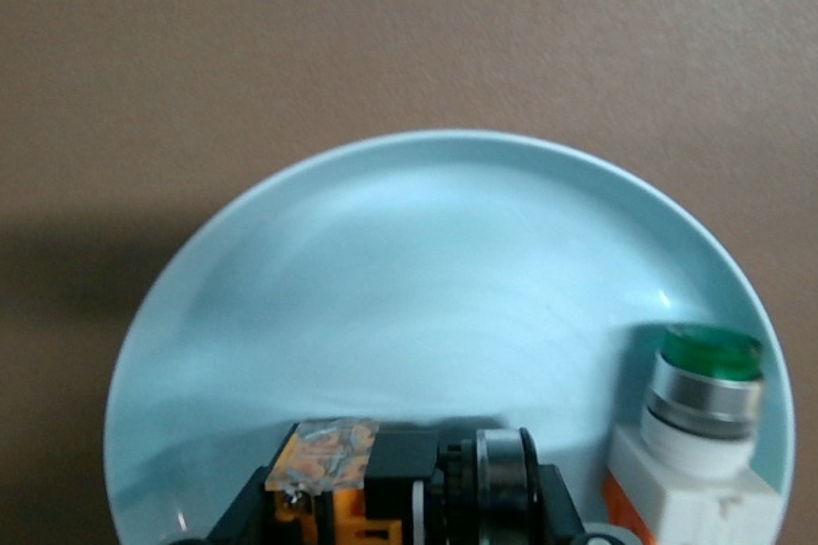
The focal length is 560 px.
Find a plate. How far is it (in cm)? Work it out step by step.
Pixel: (428, 277)
Edge pixels: (118, 363), (759, 303)
Size in pixels = √((759 − 118)² + (363 − 303)²) = 644 px
True size ≈ 16.3 cm
Depth = focal length × true size / size in pixels = 560 × 16.3 / 644 = 14.2 cm
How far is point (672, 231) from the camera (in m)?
0.144
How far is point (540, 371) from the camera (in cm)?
16.2
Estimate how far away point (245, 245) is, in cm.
14.6
